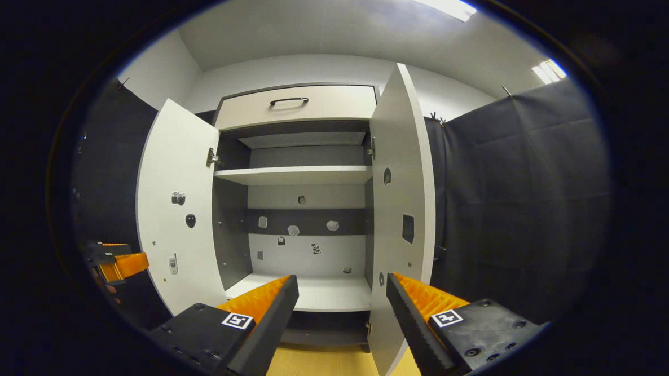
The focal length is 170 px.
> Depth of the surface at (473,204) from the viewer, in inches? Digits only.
24
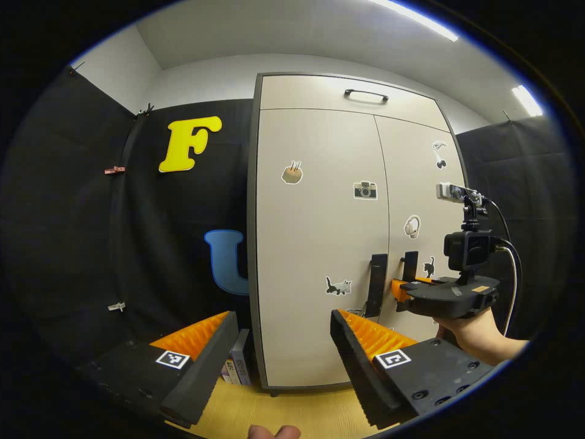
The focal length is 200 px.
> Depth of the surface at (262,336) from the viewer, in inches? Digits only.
14
